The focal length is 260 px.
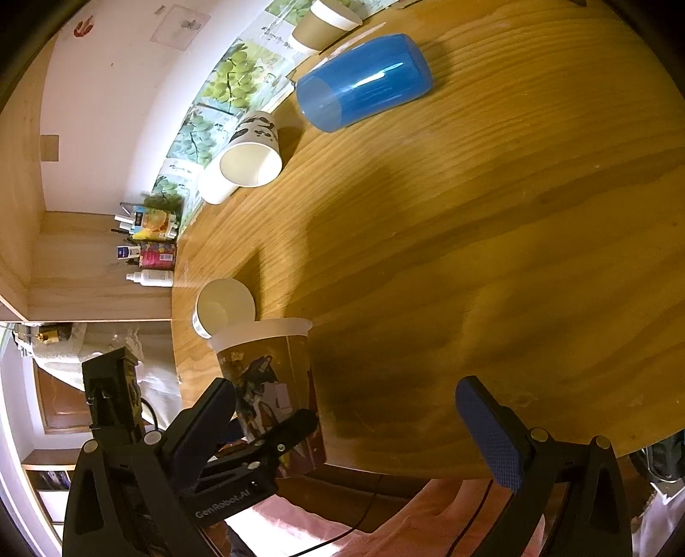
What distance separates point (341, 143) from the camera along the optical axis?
216mm

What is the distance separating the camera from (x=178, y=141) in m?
0.38

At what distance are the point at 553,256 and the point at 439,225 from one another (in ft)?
0.25

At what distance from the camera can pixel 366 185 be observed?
0.20 meters

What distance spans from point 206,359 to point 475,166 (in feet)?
1.53

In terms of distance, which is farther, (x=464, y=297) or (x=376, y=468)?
(x=376, y=468)

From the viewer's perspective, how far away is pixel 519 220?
5.01 inches

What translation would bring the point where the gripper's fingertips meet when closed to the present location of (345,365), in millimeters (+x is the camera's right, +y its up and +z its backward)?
(-2, -15, -82)

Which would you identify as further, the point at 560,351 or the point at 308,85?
the point at 308,85

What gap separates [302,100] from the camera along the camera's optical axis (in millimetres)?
168

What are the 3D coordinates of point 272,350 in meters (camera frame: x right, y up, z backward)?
(-0.050, -0.032, -0.170)

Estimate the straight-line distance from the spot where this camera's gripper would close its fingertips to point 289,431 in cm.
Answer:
6.2

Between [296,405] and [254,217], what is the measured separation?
0.771ft

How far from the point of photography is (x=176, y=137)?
0.36m

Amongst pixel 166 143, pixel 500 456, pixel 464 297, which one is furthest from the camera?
pixel 166 143

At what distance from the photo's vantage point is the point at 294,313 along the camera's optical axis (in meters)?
0.25

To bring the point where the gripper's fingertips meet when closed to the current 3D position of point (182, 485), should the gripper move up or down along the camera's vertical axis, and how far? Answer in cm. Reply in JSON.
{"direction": "down", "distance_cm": 2.1}

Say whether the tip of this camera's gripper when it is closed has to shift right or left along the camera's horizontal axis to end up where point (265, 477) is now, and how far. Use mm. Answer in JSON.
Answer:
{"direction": "left", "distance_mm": 41}

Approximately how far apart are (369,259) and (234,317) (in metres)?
0.17

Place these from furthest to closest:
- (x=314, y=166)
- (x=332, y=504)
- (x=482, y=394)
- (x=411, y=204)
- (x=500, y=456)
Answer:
(x=332, y=504) → (x=314, y=166) → (x=411, y=204) → (x=482, y=394) → (x=500, y=456)

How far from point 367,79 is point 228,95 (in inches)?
13.56

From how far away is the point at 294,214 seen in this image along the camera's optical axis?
25.4 centimetres

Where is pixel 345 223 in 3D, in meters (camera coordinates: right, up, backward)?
(-0.001, 0.065, -0.212)

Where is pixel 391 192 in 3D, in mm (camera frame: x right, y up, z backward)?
(34, 82, -184)

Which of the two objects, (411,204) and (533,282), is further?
(411,204)

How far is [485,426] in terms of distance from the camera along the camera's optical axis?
79mm

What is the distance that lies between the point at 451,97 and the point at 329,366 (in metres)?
0.24
